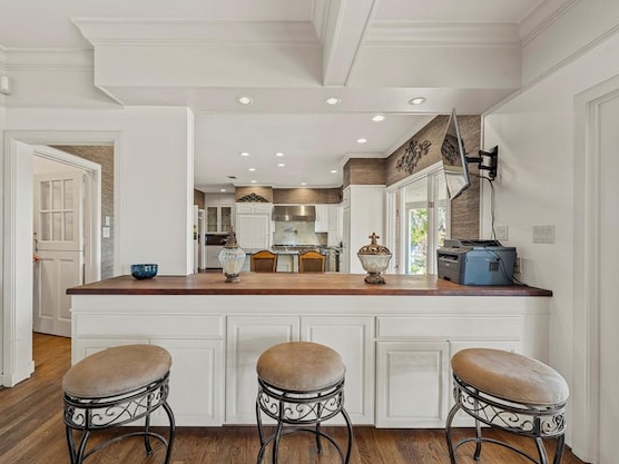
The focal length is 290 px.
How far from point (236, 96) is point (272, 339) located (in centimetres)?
170

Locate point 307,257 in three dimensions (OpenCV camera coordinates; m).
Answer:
(-0.03, 0.31, 3.50)

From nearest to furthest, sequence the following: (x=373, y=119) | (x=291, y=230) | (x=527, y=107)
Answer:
(x=527, y=107)
(x=373, y=119)
(x=291, y=230)

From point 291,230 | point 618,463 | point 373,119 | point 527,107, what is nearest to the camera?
point 618,463

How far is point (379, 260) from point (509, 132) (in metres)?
1.33

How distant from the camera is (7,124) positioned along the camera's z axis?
7.32ft

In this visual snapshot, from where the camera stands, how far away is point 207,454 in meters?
1.62

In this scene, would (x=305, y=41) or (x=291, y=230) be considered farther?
(x=291, y=230)

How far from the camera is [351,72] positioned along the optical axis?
1.92 meters

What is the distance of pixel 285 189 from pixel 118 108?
5740 mm

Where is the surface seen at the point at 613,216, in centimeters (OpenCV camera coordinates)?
(157, -8, 159)

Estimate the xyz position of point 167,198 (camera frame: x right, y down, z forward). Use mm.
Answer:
(-1143, -267, 2297)

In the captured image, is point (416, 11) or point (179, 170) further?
point (179, 170)

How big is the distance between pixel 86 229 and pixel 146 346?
257 centimetres

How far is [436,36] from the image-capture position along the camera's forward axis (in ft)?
6.54

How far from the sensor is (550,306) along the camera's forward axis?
1884mm

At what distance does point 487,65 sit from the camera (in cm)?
207

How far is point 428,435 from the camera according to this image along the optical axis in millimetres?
1851

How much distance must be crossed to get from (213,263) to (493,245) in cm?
776

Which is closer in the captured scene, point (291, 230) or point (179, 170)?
point (179, 170)

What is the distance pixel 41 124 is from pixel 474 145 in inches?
140

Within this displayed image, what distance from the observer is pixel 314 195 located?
798cm

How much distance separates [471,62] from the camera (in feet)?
6.76
